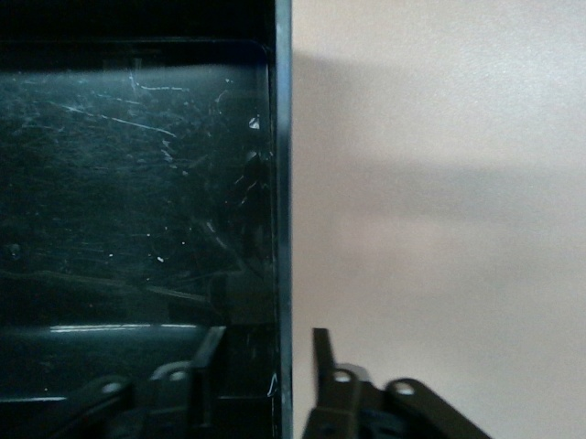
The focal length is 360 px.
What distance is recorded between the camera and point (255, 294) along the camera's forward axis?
0.215 metres

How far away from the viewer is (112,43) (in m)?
0.168

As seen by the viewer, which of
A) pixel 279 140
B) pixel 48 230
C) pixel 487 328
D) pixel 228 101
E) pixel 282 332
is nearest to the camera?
pixel 279 140

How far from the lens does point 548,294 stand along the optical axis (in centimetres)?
22.4

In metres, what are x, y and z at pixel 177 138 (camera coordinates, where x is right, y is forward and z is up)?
(-0.063, 0.187, 0.044)

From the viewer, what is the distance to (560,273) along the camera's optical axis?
219mm

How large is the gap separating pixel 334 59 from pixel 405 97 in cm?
4.2

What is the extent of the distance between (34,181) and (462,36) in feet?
0.784

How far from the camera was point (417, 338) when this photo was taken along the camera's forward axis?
0.760 ft

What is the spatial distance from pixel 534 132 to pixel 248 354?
0.213 meters

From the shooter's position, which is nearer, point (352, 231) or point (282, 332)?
point (282, 332)

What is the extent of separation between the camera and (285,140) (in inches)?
3.83

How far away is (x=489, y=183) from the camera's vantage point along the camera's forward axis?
200 mm

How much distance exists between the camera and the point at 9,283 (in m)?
0.210

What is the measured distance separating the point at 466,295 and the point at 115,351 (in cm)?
22.9

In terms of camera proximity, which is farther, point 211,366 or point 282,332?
point 211,366

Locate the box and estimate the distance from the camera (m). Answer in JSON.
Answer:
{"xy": [284, 182], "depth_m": 0.104}

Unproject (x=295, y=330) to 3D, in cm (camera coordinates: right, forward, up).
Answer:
(0.0, 22.7, -7.1)
